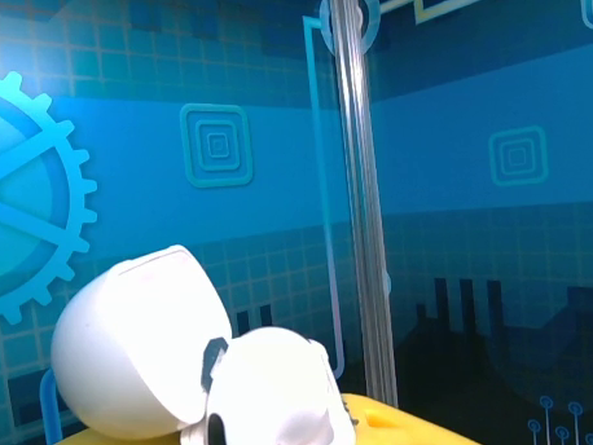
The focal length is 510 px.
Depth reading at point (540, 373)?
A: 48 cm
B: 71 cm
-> B
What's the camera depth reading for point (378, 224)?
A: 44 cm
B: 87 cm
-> B
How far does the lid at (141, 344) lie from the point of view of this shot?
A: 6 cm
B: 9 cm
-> A
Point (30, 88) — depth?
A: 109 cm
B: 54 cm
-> B
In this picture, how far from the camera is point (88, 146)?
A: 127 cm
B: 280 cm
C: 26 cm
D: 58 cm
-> D
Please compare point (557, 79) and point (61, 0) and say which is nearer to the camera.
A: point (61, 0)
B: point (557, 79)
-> A
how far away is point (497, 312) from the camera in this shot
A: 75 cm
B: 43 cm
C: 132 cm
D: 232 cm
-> A
